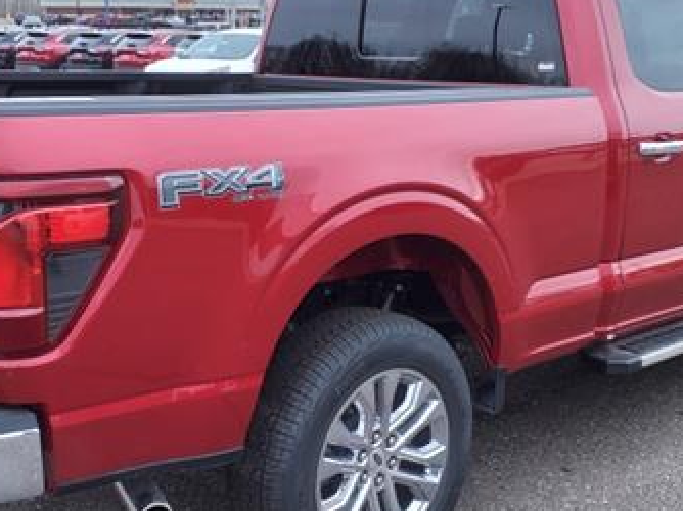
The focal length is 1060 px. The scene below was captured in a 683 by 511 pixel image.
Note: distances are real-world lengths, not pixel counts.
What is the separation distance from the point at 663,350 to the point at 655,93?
929 mm

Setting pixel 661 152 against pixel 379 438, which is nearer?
pixel 379 438

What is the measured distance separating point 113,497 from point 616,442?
6.46ft

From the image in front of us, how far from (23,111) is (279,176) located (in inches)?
26.1

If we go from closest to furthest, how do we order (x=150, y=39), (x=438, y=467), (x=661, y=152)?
(x=438, y=467) < (x=661, y=152) < (x=150, y=39)

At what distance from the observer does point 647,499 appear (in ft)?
12.2

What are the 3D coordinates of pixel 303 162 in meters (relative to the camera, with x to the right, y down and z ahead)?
(-0.10, -0.23, 2.67)

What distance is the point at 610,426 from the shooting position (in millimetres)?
4394

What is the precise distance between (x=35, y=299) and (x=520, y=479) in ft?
7.28

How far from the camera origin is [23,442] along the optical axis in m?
2.30

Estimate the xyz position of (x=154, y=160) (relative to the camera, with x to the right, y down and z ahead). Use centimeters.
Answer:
(-42, -21, 236)

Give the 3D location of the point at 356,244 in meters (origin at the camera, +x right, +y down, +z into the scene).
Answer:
(0.04, -0.03, 2.82)

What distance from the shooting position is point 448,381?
315 cm

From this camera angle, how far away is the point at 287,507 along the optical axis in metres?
2.75

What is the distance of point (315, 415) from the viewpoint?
277 cm

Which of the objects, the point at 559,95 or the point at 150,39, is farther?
the point at 150,39

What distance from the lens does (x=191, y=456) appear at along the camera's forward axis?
2609mm

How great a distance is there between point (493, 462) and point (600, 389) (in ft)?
3.36

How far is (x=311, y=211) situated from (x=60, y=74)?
2001mm

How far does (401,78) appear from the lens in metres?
4.21

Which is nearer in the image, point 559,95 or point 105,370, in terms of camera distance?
point 105,370

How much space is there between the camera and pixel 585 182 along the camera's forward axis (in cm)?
351

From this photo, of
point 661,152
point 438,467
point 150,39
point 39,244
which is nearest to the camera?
point 39,244
